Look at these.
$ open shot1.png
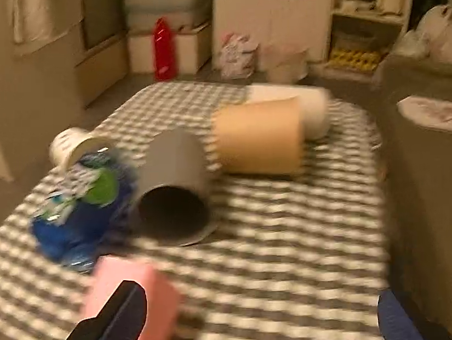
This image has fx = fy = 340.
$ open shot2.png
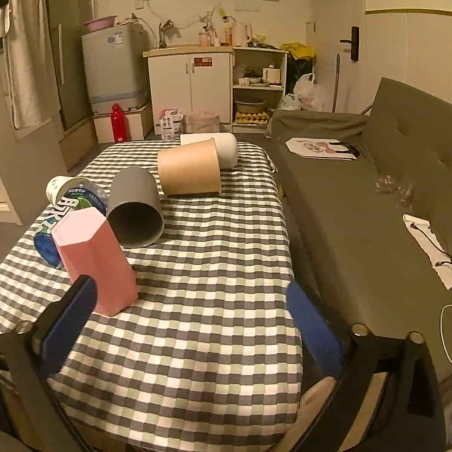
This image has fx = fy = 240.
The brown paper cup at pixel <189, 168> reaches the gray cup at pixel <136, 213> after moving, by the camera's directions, 7.6 centimeters left, 6.4 centimeters down and 0.1 centimeters back.
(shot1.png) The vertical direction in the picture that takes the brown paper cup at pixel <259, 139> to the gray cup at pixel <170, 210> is down.
